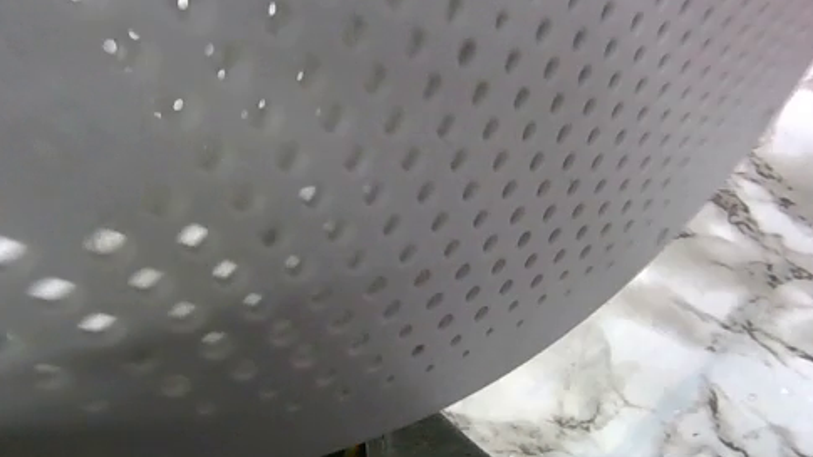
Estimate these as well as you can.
Question: In the left-right direction, how far is the white perforated spool at x=238, y=161 from the fingers?
Answer: left 0.006 m

